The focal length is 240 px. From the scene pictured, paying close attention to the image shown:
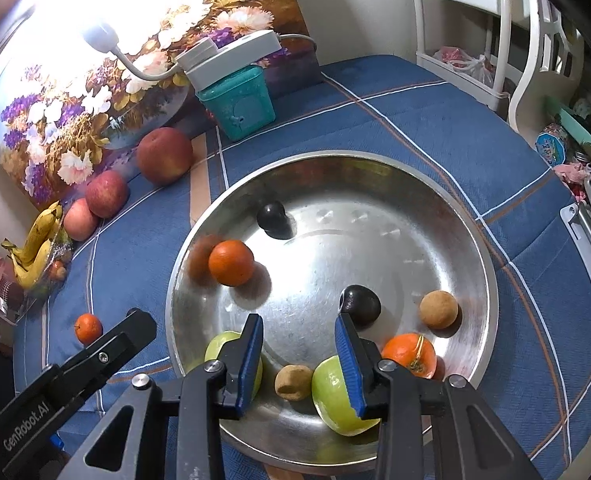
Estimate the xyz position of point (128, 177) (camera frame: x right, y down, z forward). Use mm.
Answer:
(-291, -115, 341)

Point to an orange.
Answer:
(231,263)

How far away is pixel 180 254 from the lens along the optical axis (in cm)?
18.6

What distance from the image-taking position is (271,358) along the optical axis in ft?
0.525

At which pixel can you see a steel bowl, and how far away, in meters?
(338, 156), 0.194 meters

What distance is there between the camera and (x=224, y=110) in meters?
0.256

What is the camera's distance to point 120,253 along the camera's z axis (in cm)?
25.4

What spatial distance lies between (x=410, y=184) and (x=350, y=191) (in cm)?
5.3

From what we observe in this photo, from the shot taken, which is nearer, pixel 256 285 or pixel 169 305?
pixel 169 305

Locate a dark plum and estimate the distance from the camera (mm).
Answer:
(273, 218), 201 mm

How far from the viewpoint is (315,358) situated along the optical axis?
0.504 feet

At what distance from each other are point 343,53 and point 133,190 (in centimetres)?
46.4

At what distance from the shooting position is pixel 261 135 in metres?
0.289

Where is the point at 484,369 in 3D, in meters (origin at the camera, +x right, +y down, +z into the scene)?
(0.110, 0.072, 0.092)

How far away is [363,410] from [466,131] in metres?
0.316

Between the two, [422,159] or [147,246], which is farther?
[147,246]

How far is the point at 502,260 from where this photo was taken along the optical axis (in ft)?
0.480

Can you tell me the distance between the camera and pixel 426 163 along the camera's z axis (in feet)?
0.691

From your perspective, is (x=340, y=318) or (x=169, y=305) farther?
(x=169, y=305)

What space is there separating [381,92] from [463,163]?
0.171m

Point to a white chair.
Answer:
(535, 67)
